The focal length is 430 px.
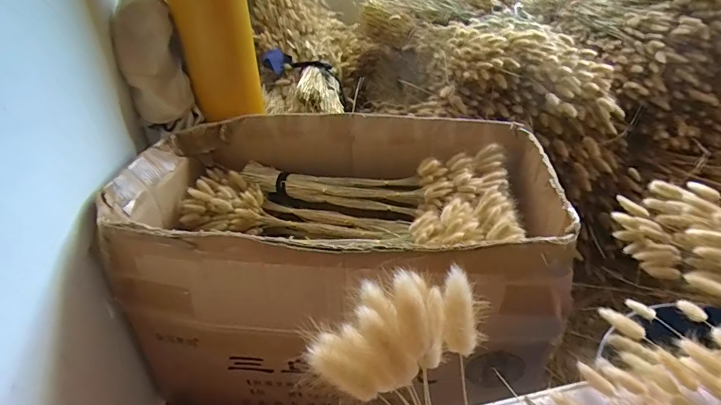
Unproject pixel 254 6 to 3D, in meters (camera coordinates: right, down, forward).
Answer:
(-0.363, -0.674, 1.466)

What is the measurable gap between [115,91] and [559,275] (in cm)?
90.6

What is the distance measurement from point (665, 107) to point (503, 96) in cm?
42.2

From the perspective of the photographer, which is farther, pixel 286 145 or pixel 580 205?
pixel 580 205

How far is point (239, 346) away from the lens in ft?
2.441

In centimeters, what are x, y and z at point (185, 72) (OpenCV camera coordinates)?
(-37.7, -27.9, 91.9)

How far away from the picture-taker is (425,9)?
144.5 centimetres

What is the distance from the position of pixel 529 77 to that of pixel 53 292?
1042 millimetres

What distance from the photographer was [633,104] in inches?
46.76

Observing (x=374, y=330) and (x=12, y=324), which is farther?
(x=12, y=324)

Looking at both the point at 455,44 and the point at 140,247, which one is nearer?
the point at 140,247

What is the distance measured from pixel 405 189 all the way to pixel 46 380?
26.72 inches

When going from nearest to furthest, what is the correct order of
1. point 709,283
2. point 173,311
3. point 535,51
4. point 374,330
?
point 374,330 < point 709,283 < point 173,311 < point 535,51

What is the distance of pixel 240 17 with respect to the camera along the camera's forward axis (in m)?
0.939

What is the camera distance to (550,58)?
1045 mm

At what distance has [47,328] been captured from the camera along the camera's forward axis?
1.885 ft

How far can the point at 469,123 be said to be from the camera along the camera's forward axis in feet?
3.096

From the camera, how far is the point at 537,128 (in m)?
1.120

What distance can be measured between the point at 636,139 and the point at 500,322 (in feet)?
2.732

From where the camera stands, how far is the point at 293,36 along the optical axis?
1.419m

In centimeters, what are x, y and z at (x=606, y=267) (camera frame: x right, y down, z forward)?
(70.0, 18.4, 121.5)

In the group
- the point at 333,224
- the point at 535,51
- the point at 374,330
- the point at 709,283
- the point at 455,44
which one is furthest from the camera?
the point at 455,44

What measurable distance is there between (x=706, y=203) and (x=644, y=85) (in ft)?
1.819
